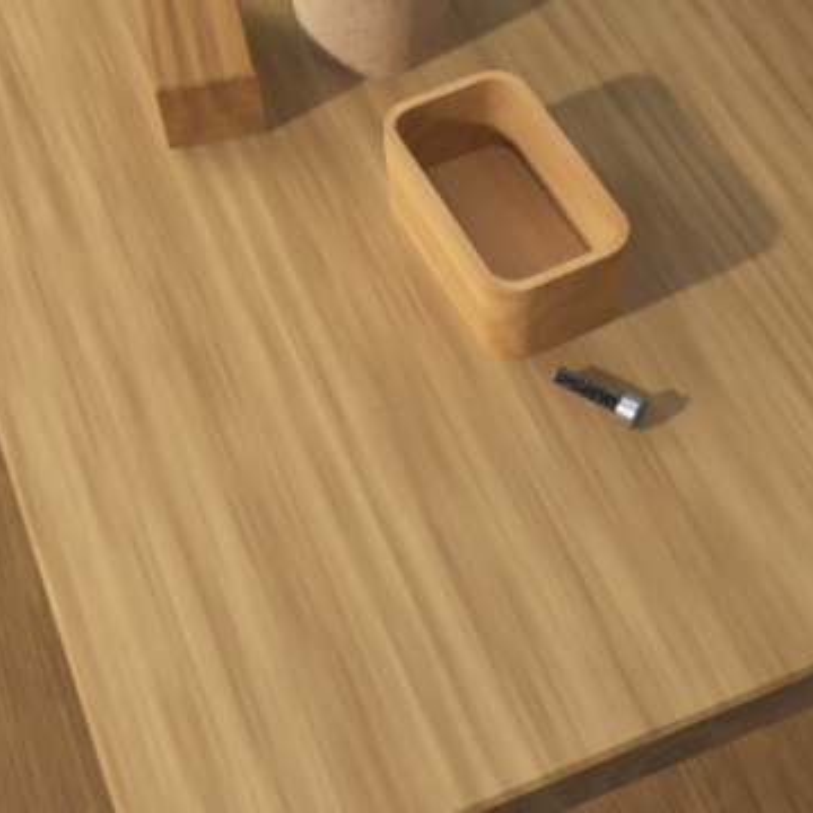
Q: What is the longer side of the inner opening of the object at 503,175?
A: 8 cm
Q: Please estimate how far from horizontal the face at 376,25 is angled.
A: 87 degrees
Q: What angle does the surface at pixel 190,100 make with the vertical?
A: 0 degrees
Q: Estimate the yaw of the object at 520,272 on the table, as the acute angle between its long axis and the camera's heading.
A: 21 degrees
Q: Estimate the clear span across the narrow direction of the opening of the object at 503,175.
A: 4 cm
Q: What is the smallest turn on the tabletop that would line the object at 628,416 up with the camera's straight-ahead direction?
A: 52 degrees
